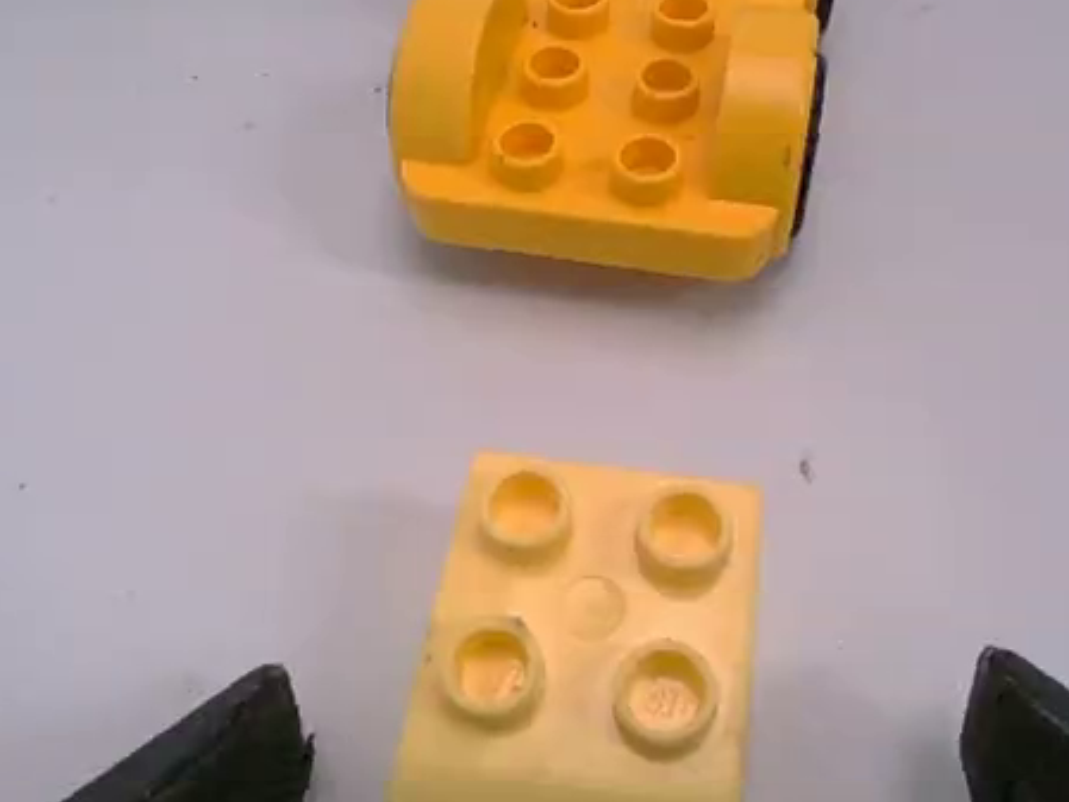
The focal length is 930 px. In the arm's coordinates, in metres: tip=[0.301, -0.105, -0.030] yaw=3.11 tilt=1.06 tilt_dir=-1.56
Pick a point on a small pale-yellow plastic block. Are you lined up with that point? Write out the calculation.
Small pale-yellow plastic block: pixel (567, 743)
Spot straight below the gripper: (632, 708)
Gap right in the image: about -0.005 m
Gap up in the image: about -0.006 m
Image right, in the arm's axes = (cos(yaw), sin(yaw)) = (cos(3.11), sin(3.11)) = (-1.000, 0.032)
Image up, in the arm's axes = (-sin(yaw), cos(yaw)) = (-0.032, -1.000)
Move = gap right * image right + gap up * image up = -0.005 * (-1.000, 0.032) + (-0.006) * (-0.032, -1.000) = (0.005, 0.006) m
New position = tip + move = (0.301, -0.105) + (0.005, 0.006) = (0.306, -0.099) m
Length of the move = sqrt(0.005^2 + 0.006^2) = 0.008 m
Lined up (within 0.02 m)? 0.008 < 0.02, so yes
